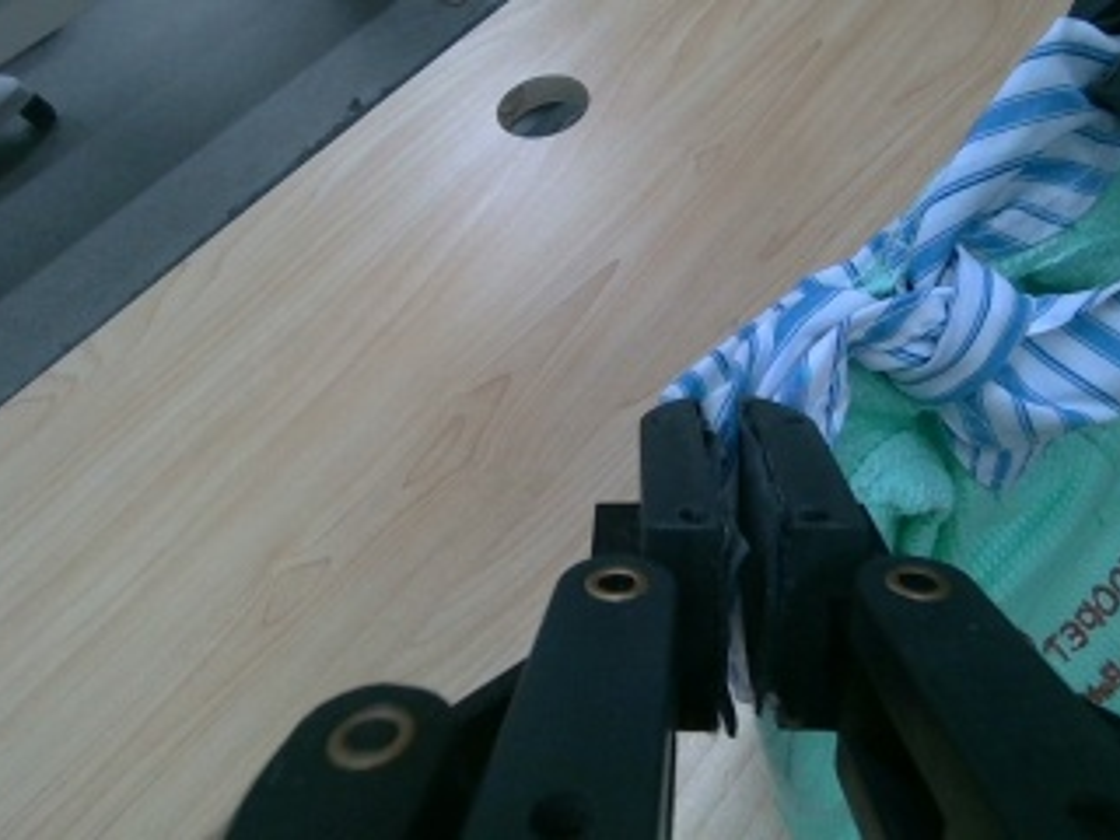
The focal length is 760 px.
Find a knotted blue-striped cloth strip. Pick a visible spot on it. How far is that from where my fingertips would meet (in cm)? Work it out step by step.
Where the fingertips would meet: at (708, 433), depth ≈ 11.2 cm
Knotted blue-striped cloth strip: at (1030, 365), depth ≈ 11.4 cm
Ahead = object depth - fingertip depth = 11.4 - 11.2 = 0.2 cm
Right of the fingertips ≈ 4.9 cm
Down from the fingertips ≈ -1.0 cm
Total distance = sqrt(ahead^2 + right^2 + down^2) = sqrt(0.2^2 + 4.9^2 + (-1.0)^2) = 5.0 cm
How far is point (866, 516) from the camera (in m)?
0.076
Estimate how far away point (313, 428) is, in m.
0.313
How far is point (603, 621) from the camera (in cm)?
6.6
